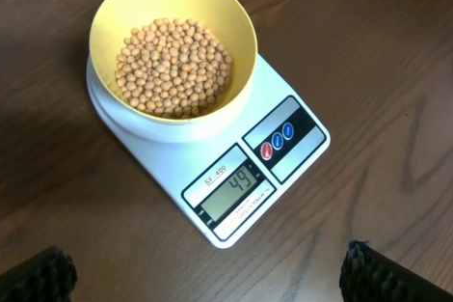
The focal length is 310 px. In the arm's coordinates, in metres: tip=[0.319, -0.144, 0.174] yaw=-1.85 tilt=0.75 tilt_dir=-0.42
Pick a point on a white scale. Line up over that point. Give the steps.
White scale: pixel (225, 173)
Where the gripper would land: (179, 253)
Error right in the picture ≈ 0.036 m
Error up in the picture ≈ 0.067 m
Picture right, in the arm's axes = (cos(yaw), sin(yaw)) = (cos(-1.85), sin(-1.85)) = (-0.276, -0.961)
Picture up, in the arm's axes = (-sin(yaw), cos(yaw)) = (0.961, -0.276)
Move = error right * picture right + error up * picture up = 0.036 * (-0.276, -0.961) + 0.067 * (0.961, -0.276) = (0.054, -0.053) m
Target = tip + move = (0.319, -0.144) + (0.054, -0.053) = (0.373, -0.197) m
Length of the move = sqrt(0.054^2 + (-0.053)^2) = 0.076 m
Lined up before moving (within 0.02 m)? 0.076 >= 0.02, so no
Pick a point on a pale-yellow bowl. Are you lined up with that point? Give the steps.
Pale-yellow bowl: pixel (146, 0)
Where the gripper would land: (179, 253)
Error right in the picture ≈ -0.037 m
Error up in the picture ≈ 0.192 m
Picture right, in the arm's axes = (cos(yaw), sin(yaw)) = (cos(-1.85), sin(-1.85)) = (-0.276, -0.961)
Picture up, in the arm's axes = (-sin(yaw), cos(yaw)) = (0.961, -0.276)
Move = error right * picture right + error up * picture up = -0.037 * (-0.276, -0.961) + 0.192 * (0.961, -0.276) = (0.195, -0.017) m
Target = tip + move = (0.319, -0.144) + (0.195, -0.017) = (0.514, -0.161) m
Length of the move = sqrt(0.195^2 + (-0.017)^2) = 0.196 m
Lined up (within 0.02 m)? 0.196 >= 0.02, so no
